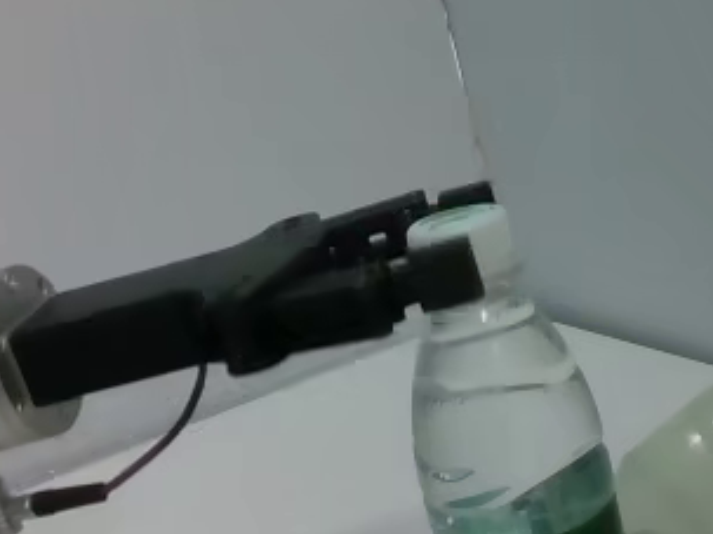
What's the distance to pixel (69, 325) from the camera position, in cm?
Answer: 45.4 cm.
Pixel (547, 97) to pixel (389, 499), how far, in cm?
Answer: Estimated: 26.8 cm.
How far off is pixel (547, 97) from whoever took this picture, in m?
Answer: Depth: 0.834 m.
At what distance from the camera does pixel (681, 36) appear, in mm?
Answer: 690 mm or so.
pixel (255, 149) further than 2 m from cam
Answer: no
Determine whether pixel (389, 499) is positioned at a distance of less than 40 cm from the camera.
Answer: no
